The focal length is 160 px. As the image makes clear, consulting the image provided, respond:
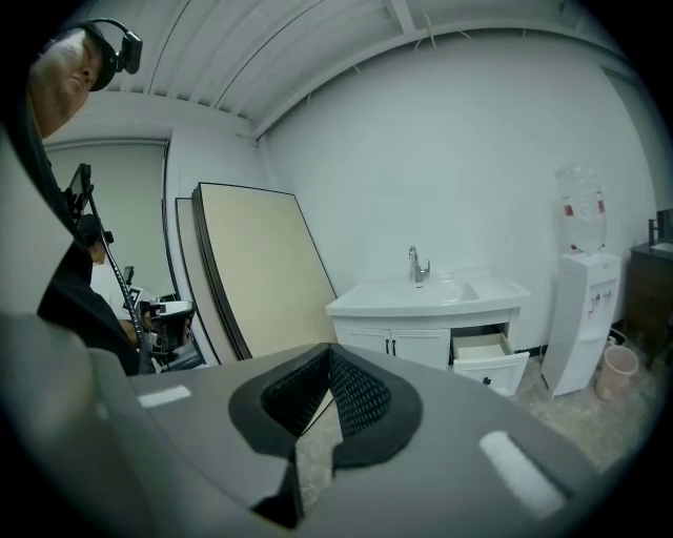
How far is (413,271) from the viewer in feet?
3.528

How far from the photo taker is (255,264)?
1.003m

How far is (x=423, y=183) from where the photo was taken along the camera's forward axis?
0.961m

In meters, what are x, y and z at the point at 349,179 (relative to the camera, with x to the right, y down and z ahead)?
(0.154, -0.736, 1.245)

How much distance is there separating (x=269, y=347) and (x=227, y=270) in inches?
20.92

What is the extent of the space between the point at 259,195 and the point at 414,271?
136.7 cm

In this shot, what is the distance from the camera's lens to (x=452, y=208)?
2.928 feet

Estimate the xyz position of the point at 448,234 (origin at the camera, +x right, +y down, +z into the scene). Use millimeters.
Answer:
(805, -215, 942)

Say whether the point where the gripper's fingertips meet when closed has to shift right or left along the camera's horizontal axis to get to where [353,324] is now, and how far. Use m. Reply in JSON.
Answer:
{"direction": "right", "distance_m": 0.139}

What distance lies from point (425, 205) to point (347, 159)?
75.4cm

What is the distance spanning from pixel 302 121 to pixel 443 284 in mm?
2038

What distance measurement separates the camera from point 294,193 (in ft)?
5.178

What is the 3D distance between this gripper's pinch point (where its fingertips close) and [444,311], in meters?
0.729

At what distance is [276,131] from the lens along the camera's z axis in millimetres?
1567

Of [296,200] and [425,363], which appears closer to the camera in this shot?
[425,363]

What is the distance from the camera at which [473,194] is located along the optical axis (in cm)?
79.6

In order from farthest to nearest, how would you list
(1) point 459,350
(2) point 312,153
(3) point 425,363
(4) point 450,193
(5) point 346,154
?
(2) point 312,153
(5) point 346,154
(4) point 450,193
(3) point 425,363
(1) point 459,350

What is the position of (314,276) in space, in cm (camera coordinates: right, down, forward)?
(-14.6, 9.6, 139.1)

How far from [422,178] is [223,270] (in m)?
1.439

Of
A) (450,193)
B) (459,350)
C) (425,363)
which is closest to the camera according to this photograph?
(459,350)

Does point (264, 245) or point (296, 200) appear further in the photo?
point (296, 200)

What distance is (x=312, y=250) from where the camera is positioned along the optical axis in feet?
4.898

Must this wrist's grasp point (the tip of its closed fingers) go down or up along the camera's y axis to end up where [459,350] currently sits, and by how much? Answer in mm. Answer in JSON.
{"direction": "down", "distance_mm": 314}

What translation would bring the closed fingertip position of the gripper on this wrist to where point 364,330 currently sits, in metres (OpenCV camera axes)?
(0.197, 0.320, 0.766)

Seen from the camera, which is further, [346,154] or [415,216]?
[346,154]

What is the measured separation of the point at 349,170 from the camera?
48.41 inches

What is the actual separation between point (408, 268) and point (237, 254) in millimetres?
1206
